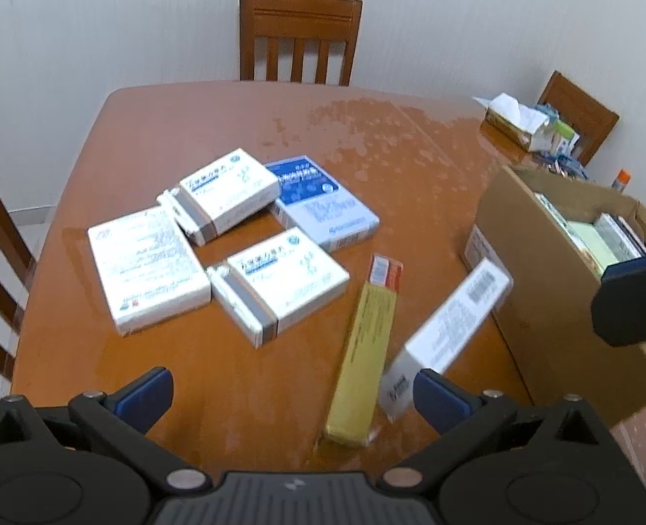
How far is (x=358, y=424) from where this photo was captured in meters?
0.173

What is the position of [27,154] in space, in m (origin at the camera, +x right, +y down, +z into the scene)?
(-1.075, -0.425, 0.999)

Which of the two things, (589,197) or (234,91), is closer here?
(589,197)

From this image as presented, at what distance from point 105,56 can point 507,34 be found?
4.781ft

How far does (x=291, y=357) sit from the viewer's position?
0.235 meters

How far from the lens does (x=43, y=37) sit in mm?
736

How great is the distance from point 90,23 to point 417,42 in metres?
1.086

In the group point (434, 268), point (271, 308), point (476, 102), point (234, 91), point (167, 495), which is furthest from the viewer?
point (476, 102)

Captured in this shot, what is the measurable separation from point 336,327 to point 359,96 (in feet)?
1.624

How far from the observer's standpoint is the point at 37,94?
2.828 feet

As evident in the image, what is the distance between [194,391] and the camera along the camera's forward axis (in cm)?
20.5

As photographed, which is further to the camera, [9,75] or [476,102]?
[476,102]

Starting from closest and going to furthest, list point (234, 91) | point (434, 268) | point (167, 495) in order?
1. point (167, 495)
2. point (434, 268)
3. point (234, 91)

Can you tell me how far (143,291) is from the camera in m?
0.222

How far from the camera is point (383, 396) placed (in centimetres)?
21.5

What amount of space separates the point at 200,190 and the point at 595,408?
1.134ft

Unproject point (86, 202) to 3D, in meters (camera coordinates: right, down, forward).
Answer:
(-0.226, -0.061, 0.301)

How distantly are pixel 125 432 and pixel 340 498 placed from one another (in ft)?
0.166

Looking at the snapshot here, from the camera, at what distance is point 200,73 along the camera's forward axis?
1.029 m

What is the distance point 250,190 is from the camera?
29.8 cm

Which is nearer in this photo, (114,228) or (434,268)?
(114,228)

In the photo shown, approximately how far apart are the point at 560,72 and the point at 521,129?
3.398 feet

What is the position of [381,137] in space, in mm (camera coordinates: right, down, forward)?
(84, -176, 498)
